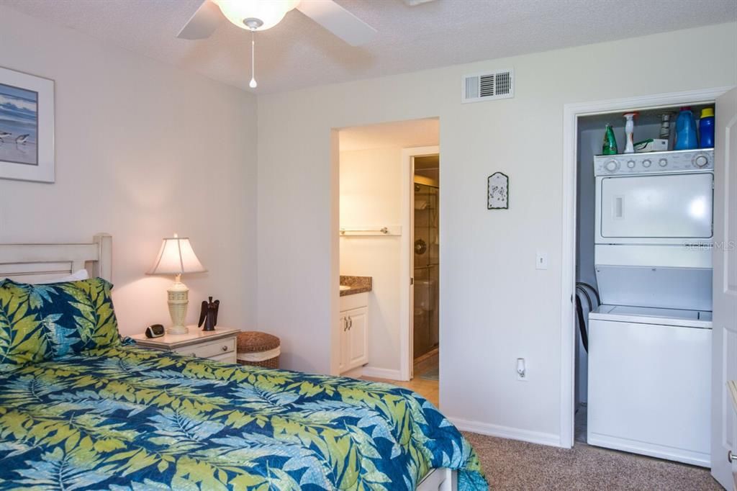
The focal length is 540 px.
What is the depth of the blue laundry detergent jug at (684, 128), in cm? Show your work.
Edges: (686, 107), (685, 150)
Actual span ≈ 25.9 cm
Span in the image = sqrt((686 - 685)^2 + (150 - 107)^2) = 43 px
Depth = focal length * actual span / span in the image = 540 * 25.9 / 43 = 325.3 cm
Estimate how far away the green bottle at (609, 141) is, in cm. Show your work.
Edges: (607, 124), (610, 154)
Actual span ≈ 19.8 cm
Span in the image = sqrt((610 - 607)^2 + (154 - 124)^2) = 30 px
Depth = focal length * actual span / span in the image = 540 * 19.8 / 30 = 356.4 cm
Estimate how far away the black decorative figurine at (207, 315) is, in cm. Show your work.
Edges: (211, 296), (205, 331)
Actual span ≈ 23.1 cm
Span in the image = sqrt((211 - 205)^2 + (331 - 296)^2) = 36 px
Depth = focal length * actual span / span in the image = 540 * 23.1 / 36 = 346.5 cm
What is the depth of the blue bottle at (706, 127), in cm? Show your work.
Edges: (706, 107), (706, 148)
Actual span ≈ 24.3 cm
Span in the image = 148 - 107 = 41 px
Depth = focal length * actual span / span in the image = 540 * 24.3 / 41 = 320.0 cm
